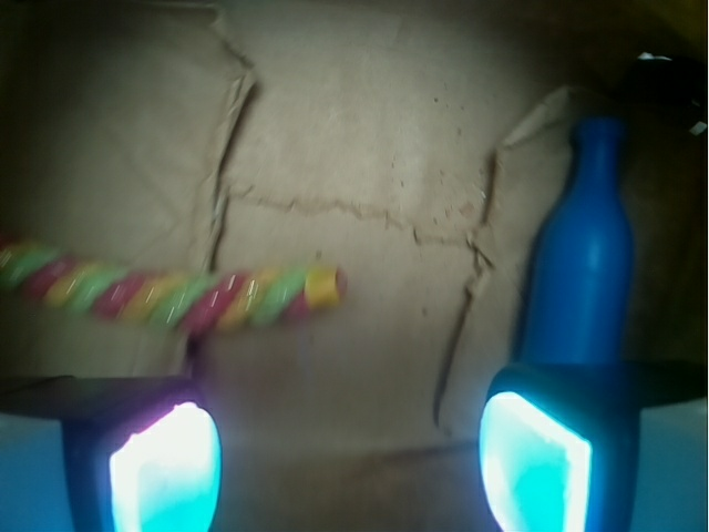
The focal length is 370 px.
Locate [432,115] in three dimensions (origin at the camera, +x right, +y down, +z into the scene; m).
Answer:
(0.040, -0.064, 0.149)

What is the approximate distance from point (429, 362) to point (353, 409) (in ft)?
0.120

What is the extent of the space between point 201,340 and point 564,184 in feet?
0.533

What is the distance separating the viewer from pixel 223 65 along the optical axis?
148mm

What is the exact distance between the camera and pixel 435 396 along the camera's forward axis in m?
0.151

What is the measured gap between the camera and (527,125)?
0.482 feet

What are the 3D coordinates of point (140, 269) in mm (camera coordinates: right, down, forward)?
(-81, -1, 148)

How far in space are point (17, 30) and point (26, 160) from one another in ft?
0.214

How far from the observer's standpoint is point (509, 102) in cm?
14.8

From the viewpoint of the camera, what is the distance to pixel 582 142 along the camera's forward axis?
14.0cm

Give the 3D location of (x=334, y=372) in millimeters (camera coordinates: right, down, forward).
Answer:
(-1, 42, 150)

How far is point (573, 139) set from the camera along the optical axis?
14.6cm

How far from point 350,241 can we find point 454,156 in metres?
0.055

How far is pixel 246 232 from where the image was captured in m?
0.150

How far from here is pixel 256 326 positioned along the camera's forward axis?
14.8 cm

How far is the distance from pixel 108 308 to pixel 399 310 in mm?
121

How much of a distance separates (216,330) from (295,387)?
4.0 centimetres

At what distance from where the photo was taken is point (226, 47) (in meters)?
0.148
